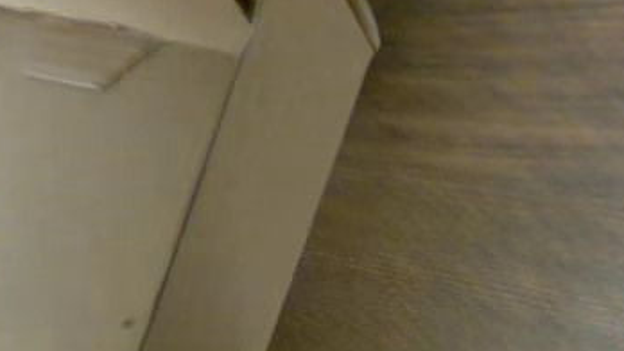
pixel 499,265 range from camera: 143 mm
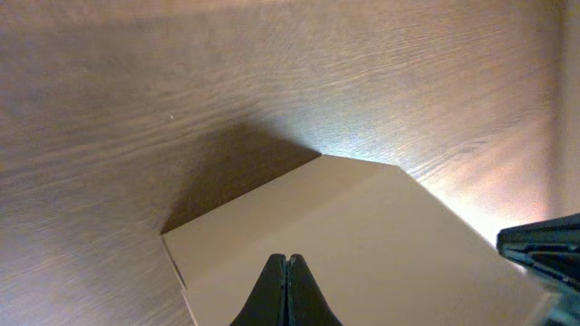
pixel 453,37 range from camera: 445 mm
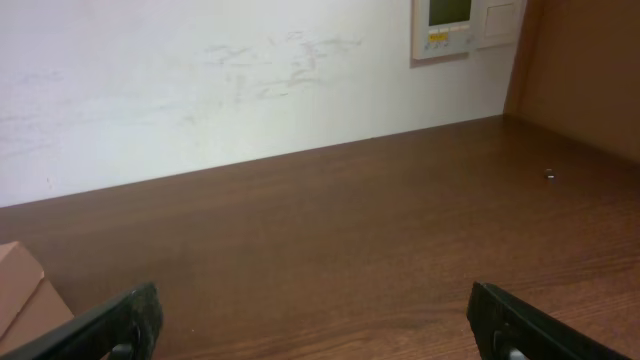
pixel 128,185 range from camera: 593 mm
